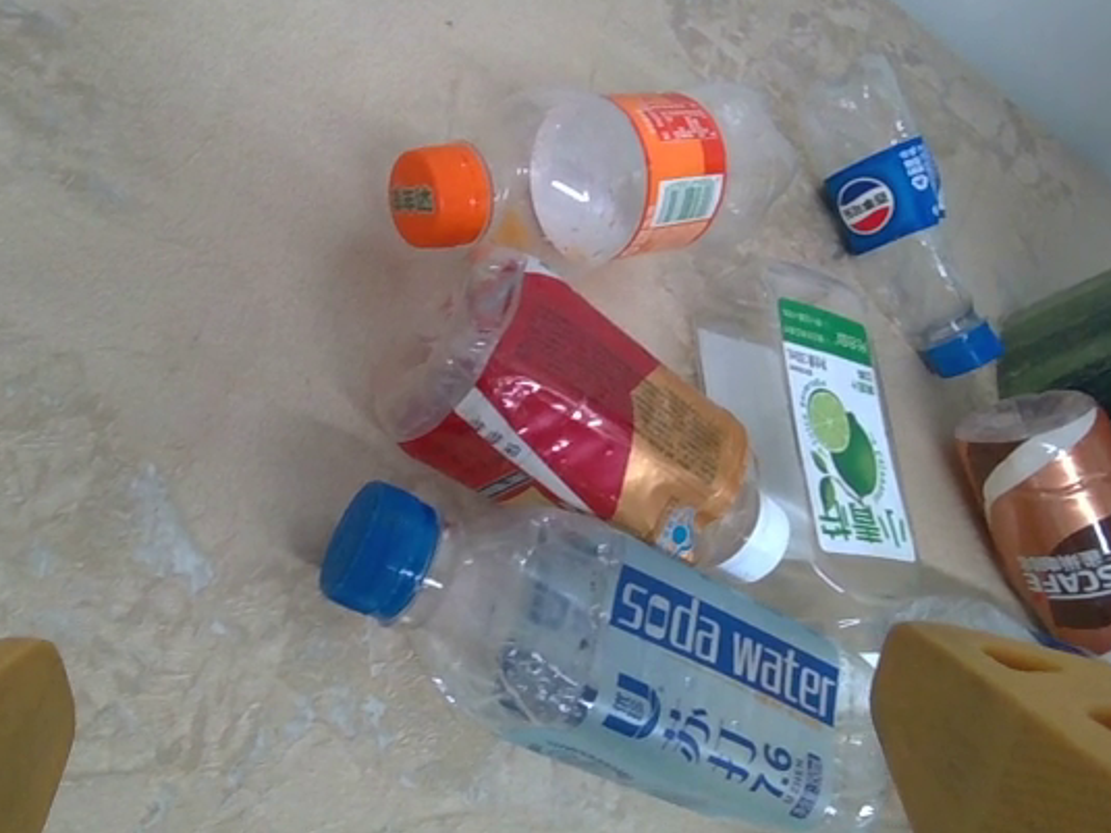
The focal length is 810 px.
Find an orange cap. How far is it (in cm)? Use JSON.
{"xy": [439, 190], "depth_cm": 23.1}
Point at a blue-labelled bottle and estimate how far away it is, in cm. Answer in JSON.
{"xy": [605, 657], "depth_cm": 19.4}
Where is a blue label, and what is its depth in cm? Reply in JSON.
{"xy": [883, 198], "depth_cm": 37.4}
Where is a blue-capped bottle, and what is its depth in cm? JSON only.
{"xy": [869, 152], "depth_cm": 38.4}
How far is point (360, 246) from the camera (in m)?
0.264
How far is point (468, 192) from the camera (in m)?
0.234
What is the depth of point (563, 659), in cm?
19.0
